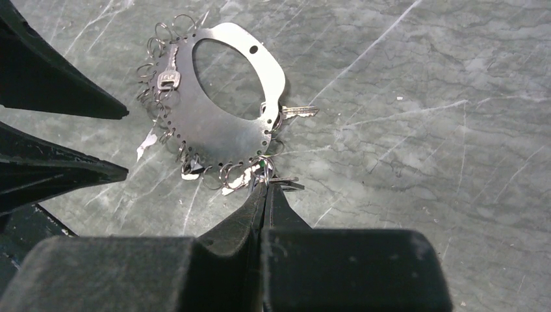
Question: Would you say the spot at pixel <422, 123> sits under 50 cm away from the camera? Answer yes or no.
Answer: yes

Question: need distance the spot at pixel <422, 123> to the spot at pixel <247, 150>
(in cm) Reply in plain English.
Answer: About 14.6 cm, straight-line.

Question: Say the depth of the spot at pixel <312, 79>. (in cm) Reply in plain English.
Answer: Approximately 24.7 cm.

